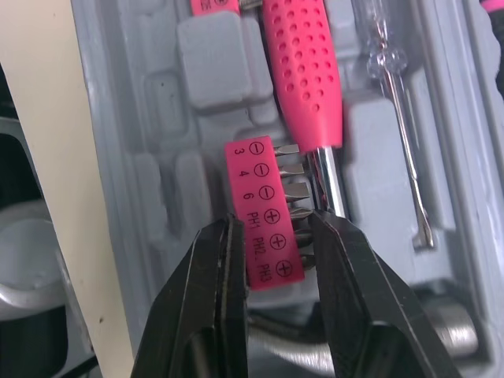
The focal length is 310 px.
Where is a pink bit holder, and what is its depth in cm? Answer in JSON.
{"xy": [263, 213], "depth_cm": 9.3}
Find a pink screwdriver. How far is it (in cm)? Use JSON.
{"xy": [304, 71], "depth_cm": 10.0}
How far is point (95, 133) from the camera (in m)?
0.11
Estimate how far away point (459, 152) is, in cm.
10.0
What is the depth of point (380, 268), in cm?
6.5
